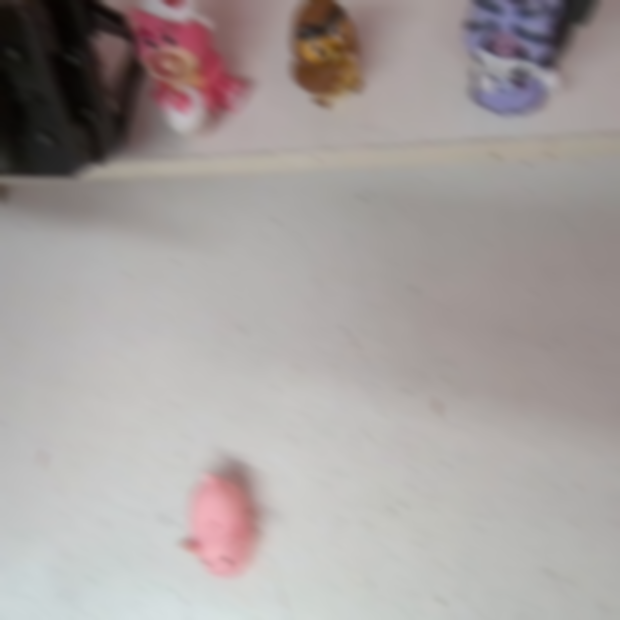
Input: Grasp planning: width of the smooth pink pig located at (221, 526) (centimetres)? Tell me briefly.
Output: Roughly 3.4 cm.
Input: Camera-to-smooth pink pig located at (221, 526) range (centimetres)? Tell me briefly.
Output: Estimated at 28.6 cm.
